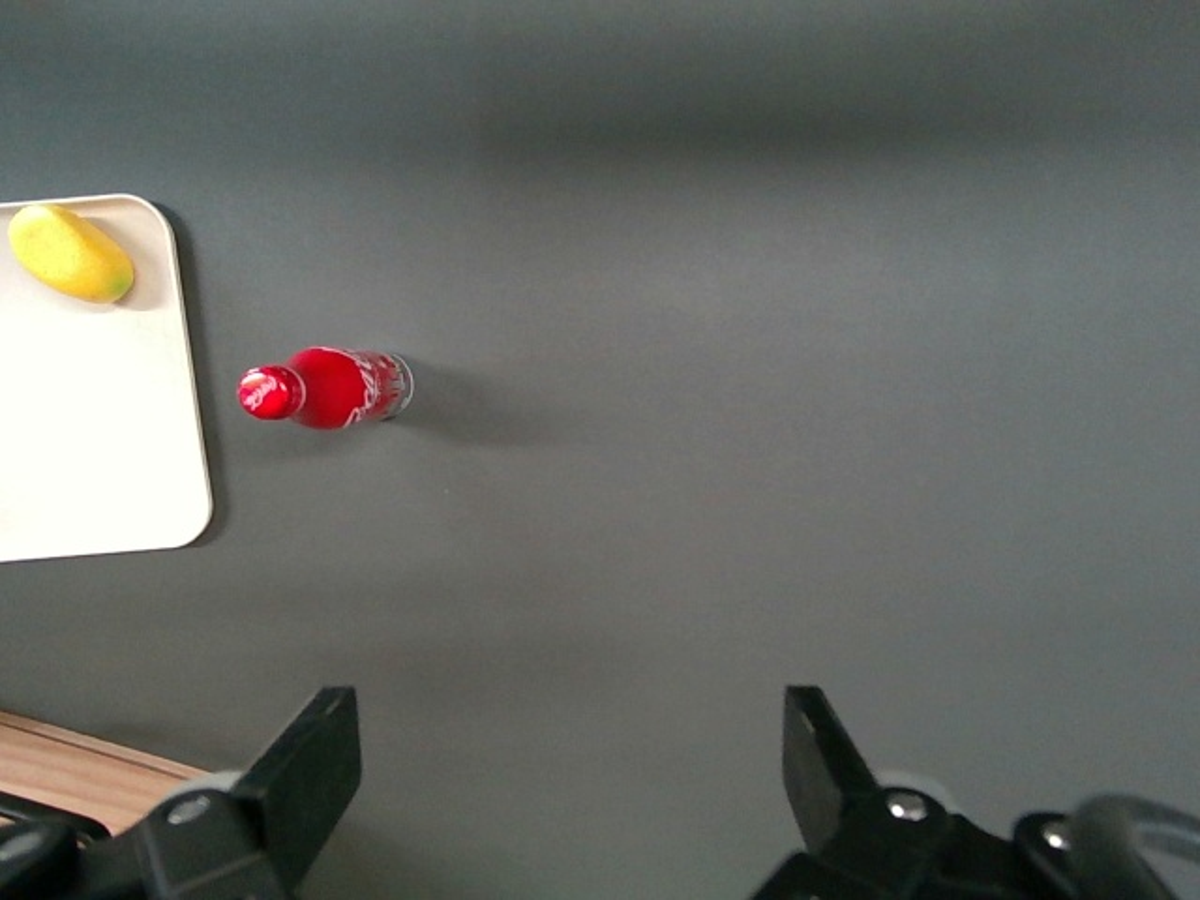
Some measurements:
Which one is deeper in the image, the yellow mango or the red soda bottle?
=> The yellow mango
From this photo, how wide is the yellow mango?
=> Approx. 0.052 meters
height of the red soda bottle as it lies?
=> Approx. 0.183 meters
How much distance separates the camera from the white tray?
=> Approx. 0.554 meters
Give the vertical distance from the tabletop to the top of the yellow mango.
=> Approx. 0.048 meters
